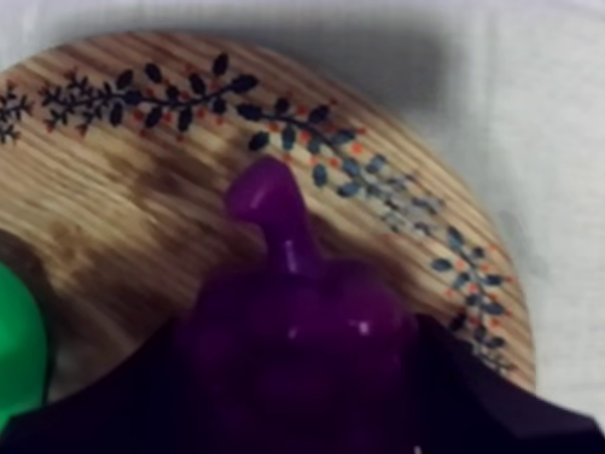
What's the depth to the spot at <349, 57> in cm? 15.4 cm
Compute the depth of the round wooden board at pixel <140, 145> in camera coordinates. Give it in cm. 14.7 cm
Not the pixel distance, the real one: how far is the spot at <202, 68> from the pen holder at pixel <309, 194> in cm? no pen holder visible
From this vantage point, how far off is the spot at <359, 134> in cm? 14.6 cm
